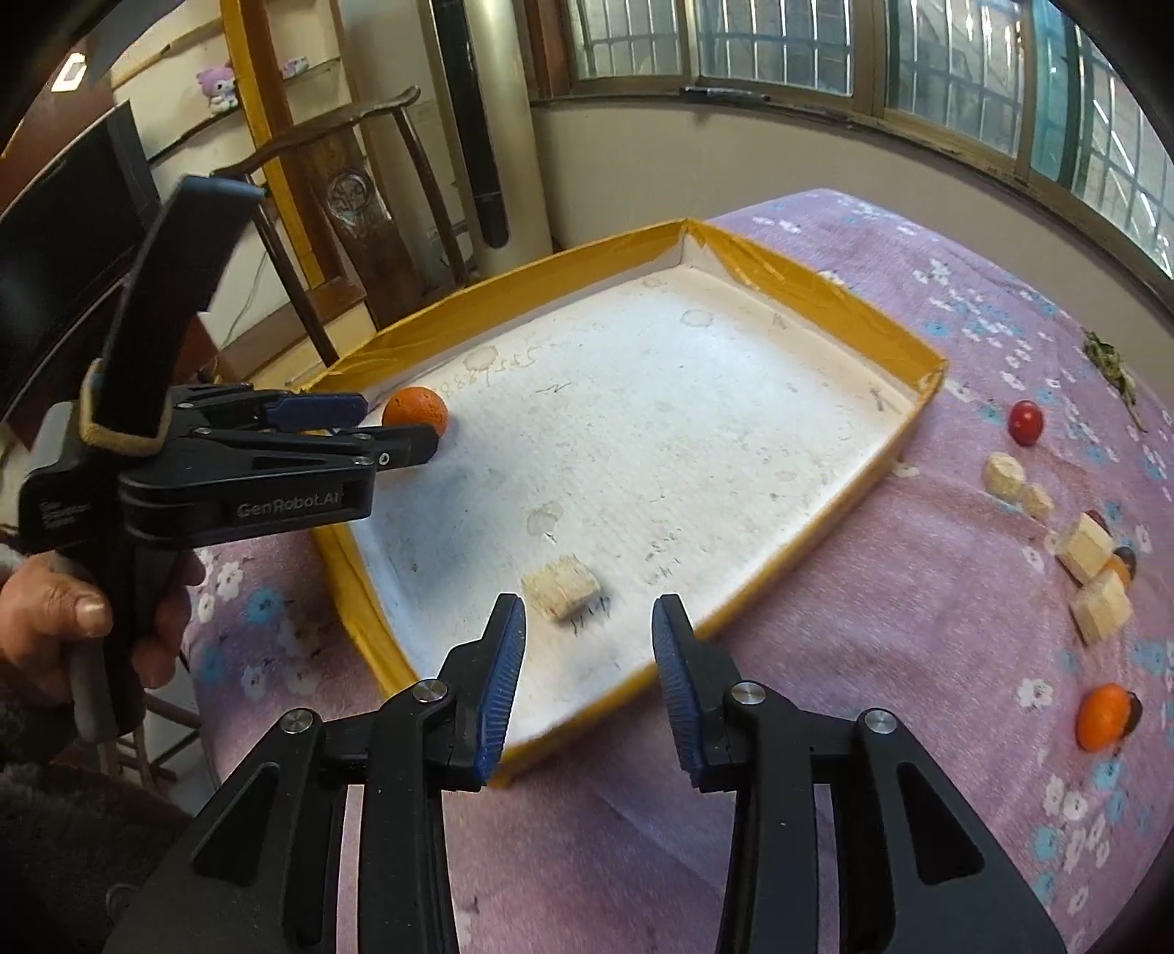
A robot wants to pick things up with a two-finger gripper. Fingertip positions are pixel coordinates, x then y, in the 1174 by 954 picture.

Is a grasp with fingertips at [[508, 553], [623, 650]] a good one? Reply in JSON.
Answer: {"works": true}

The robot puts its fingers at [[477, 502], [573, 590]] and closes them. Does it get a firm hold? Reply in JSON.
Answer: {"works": false, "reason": "finger_hits_object"}

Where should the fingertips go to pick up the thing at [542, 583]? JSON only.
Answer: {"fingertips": [[546, 558], [586, 644]]}

